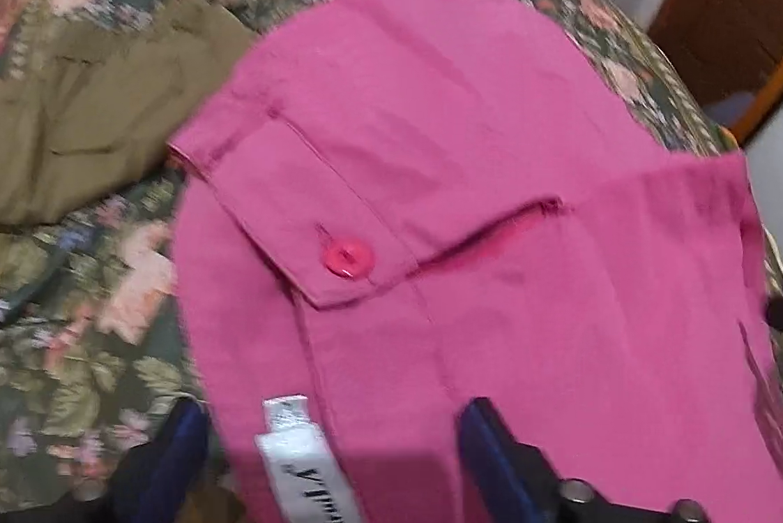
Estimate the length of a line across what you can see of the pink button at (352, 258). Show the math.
Physical span ~ 1.8 cm
Endpoints: (322, 257), (373, 260)
Span in the image = sqrt((373 - 322)**2 + (260 - 257)**2) = 51 px
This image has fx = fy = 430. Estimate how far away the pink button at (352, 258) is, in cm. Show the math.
Distance from the camera = focal length * physical span / span in the image = 430 * 1.8 / 51 = 15.2 cm
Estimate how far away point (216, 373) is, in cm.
12.8
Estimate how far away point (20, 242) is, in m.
0.241
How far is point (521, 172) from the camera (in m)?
0.182
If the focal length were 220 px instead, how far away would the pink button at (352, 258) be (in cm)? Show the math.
Distance from the camera = focal length * physical span / span in the image = 220 * 1.8 / 51 = 7.8 cm
